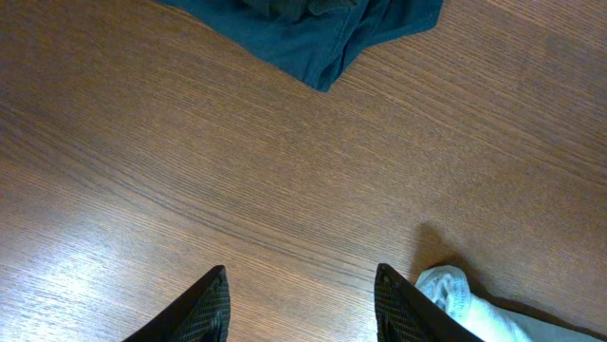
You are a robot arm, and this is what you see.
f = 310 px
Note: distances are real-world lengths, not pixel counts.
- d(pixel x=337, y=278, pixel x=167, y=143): 19.8 centimeters
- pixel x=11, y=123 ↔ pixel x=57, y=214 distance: 8.7 centimeters
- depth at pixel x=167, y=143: 27.0 centimeters
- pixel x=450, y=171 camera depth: 27.5 centimeters
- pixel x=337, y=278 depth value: 29.2 centimeters
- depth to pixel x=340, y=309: 29.7 centimeters
